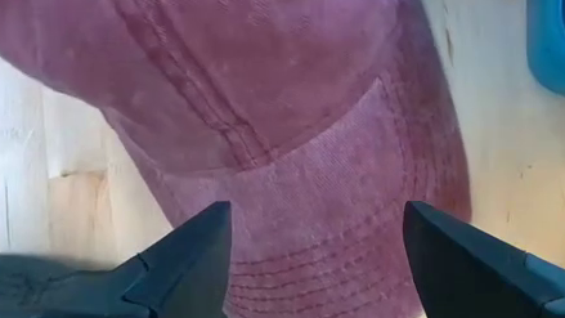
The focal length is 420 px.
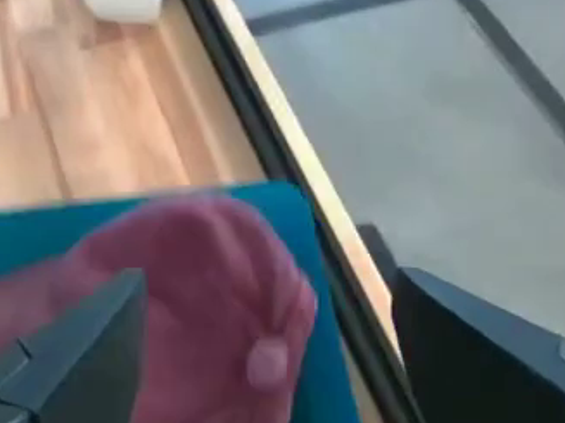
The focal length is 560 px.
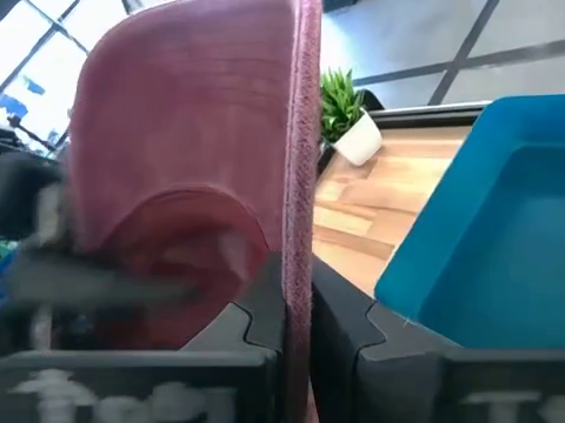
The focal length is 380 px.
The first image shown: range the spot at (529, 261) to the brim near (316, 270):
11.6 centimeters
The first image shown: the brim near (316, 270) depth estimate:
18.1 centimeters
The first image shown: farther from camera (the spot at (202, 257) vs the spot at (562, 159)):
The spot at (562, 159)
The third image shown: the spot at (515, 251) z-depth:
38.0 centimeters
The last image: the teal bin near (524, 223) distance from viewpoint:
39.0 centimeters
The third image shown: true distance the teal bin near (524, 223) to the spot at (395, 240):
13.5 centimeters
